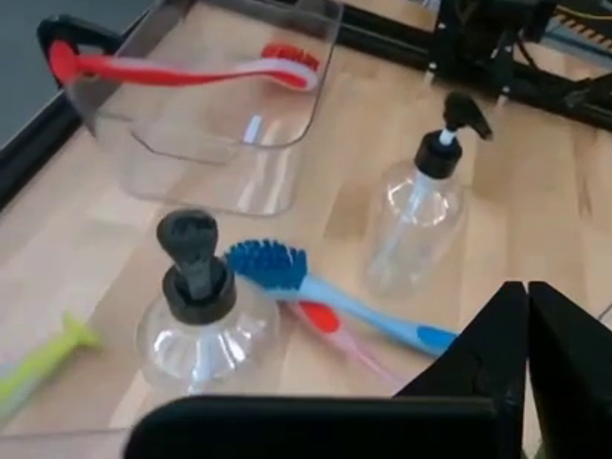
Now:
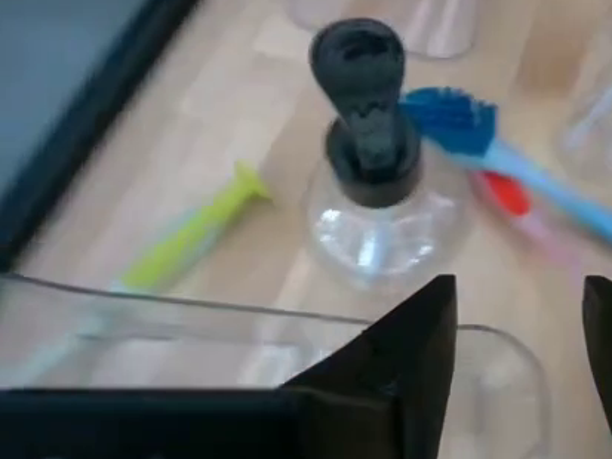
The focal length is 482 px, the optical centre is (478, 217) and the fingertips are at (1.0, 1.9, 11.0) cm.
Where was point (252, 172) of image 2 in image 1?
[80, 323]
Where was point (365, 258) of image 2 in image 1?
[193, 367]
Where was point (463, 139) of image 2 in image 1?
[279, 278]
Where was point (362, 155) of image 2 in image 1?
[191, 287]
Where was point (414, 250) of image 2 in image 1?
[232, 357]
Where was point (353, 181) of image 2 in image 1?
[183, 306]
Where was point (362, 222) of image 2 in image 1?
[190, 338]
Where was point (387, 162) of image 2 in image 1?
[207, 291]
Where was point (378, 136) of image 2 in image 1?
[201, 275]
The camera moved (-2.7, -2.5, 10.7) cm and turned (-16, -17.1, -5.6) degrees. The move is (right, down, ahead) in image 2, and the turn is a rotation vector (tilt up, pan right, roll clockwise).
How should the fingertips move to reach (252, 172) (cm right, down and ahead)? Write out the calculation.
Same point in image 1: (80, 323)
Lens distortion: small, but the parallax is too slight for a reliable depth
Estimated depth ≈ 31.6 cm
Right of the camera = (x - centre x) · depth / focal length = (252 - 478) · 31.6 / 482 = -14.8 cm
Down from the camera = (y - centre y) · depth / focal length = (172 - 217) · 31.6 / 482 = -3.0 cm
From the fingertips = (right, down, depth) - fingertips = (-14.8, -3.0, 31.6) - (1.0, 1.9, 11.0) = (-15.8, -4.9, 20.6) cm
Between the fingers? no
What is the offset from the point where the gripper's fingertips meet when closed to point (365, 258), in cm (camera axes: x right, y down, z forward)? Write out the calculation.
Same point in image 1: (193, 367)
Lens distortion: small
With the camera's turn undone = (193, 367) rotated by (16, 17.1, 5.6) degrees = (364, 201)
Shift in y = 201 - 258 = -57 px
Pixels from centre = 201 - 217 = -16 px
Depth = (focal length · move down - pixels from centre · move ahead) / shift = (482 · (-2.5) - (-16) · 10.7) / (-57) = (-1205 - (-171.2)) / (-57) = -1033.8 / (-57) = 18.1 cm
Right of the camera = (x - centre x) · depth / focal length = (365 - 478) · 18.1 / 482 = -4.2 cm
Down from the camera = (y - centre y) · depth / focal length = (258 - 217) · 18.1 / 482 = 1.5 cm
From the fingertips = (right, down, depth) - fingertips = (-4.2, 1.5, 18.1) - (1.0, 1.9, 11.0) = (-5.2, -0.4, 7.1) cm
Between the fingers? no
